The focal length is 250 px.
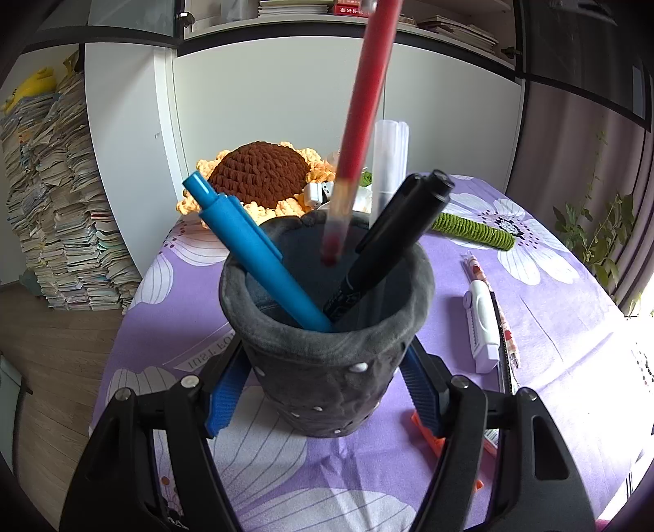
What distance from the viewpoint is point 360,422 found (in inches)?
4.37

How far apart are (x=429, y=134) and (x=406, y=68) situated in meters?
0.20

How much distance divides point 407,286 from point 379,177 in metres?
0.04

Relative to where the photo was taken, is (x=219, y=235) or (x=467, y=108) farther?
(x=467, y=108)

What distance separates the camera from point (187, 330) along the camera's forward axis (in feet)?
0.56

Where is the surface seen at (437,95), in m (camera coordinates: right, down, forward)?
(0.298, -0.471, 0.523)

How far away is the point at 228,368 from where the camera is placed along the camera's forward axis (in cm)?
8.4

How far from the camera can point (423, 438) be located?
11.3 cm

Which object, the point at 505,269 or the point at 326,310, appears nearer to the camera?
the point at 326,310

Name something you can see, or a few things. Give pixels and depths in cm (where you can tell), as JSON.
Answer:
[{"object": "purple tabletop", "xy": [552, 327]}, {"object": "blue pen", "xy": [254, 250], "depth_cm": 7.2}, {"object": "red pen", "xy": [360, 123], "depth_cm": 7.0}, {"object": "grey pen holder", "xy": [327, 360], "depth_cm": 5.7}]

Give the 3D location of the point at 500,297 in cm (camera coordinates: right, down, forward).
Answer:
(16.5, 2.9, 19.8)

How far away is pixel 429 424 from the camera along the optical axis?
69 mm

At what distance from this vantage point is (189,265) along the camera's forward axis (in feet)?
0.77

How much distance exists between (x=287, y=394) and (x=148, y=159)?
0.64m

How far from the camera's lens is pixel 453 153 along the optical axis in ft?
2.11

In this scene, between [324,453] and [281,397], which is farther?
[324,453]

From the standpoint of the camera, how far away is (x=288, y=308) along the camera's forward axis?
0.09 m

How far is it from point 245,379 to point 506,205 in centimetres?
47.6
